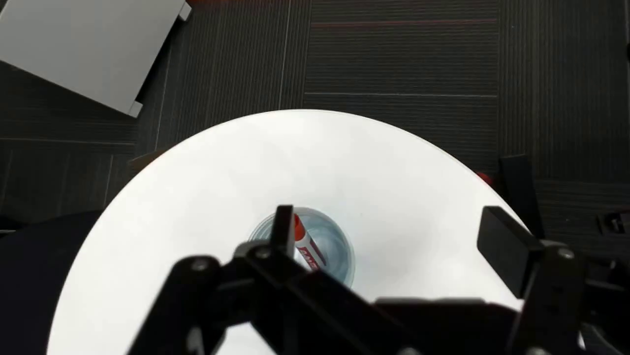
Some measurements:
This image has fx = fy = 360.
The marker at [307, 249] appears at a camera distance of 32.5cm.
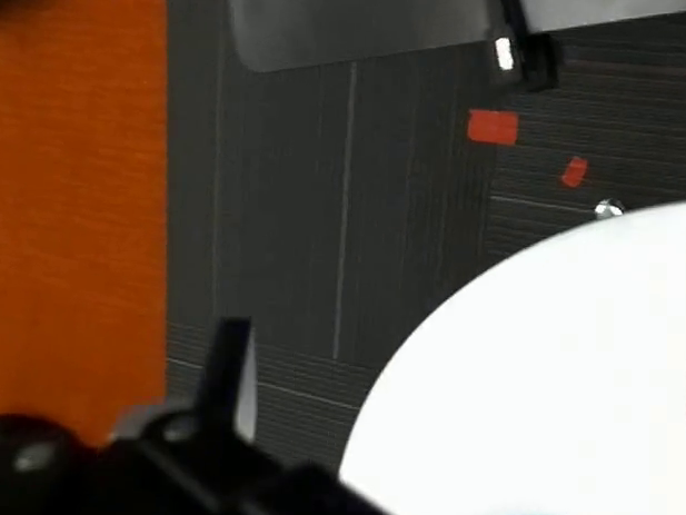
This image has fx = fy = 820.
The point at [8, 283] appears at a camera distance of 166.7cm.
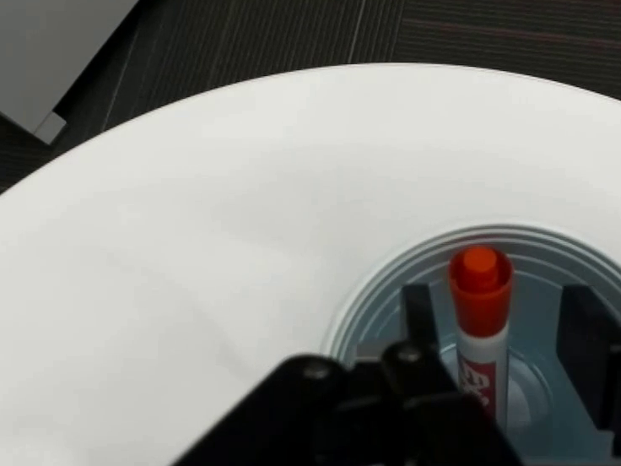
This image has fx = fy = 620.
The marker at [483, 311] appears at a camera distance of 16.9cm.
